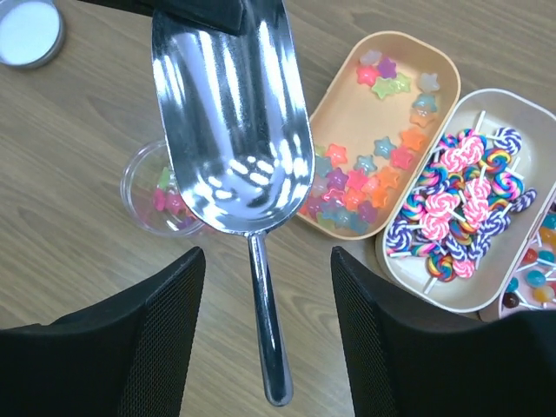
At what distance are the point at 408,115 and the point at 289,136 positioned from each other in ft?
0.723

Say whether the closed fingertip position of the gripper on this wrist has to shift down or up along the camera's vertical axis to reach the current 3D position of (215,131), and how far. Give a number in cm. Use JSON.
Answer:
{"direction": "up", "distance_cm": 5.5}

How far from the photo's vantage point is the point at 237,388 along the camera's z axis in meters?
0.311

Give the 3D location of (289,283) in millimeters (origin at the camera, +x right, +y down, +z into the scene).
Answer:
(9, 69, 320)

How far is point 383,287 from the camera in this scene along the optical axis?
97 millimetres

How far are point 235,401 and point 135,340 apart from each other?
0.273 metres

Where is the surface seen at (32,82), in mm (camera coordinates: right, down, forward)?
(-269, -138, 366)

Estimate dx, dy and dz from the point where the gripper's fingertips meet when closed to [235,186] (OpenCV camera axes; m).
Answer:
(-0.014, -0.030, 0.005)

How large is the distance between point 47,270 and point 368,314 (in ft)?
1.186

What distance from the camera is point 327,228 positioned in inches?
12.26

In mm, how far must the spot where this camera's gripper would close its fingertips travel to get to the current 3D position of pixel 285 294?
180

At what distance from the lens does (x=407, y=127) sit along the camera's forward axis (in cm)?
32.7

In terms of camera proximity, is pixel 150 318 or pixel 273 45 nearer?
pixel 150 318

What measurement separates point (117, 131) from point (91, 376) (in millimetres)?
340

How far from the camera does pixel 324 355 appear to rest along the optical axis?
1.016 feet

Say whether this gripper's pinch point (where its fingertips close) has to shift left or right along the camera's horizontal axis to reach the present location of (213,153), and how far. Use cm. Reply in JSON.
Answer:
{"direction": "left", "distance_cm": 2.4}

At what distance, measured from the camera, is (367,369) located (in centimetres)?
8.4

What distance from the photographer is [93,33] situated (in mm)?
369

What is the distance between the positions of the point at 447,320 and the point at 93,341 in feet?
0.227

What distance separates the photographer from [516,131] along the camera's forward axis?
12.45 inches

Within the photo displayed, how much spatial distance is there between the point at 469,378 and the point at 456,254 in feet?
0.907

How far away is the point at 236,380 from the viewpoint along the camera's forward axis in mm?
312

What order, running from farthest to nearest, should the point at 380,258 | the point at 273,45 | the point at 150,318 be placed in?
the point at 380,258 → the point at 273,45 → the point at 150,318

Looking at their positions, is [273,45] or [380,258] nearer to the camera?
[273,45]

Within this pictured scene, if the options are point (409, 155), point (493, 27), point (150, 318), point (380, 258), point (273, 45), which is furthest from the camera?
point (493, 27)

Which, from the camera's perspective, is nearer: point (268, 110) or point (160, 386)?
point (160, 386)

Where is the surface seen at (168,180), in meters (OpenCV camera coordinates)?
(-0.112, -0.030, 0.340)
